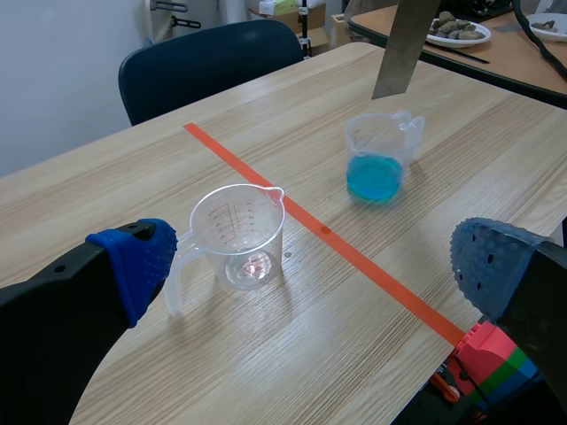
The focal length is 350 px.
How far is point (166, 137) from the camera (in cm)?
59.4
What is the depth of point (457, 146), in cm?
55.1
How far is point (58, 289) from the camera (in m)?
0.068
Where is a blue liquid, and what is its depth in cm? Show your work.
Position in the image: (375, 176)
Endpoints: (346, 173), (401, 181)
Apparent size = sqrt((401 - 346)^2 + (181 - 173)^2) = 56 px
Real size ≈ 7.2 cm
Depth = focal length * real size / apparent size = 350 * 7.2 / 56 = 45.0 cm
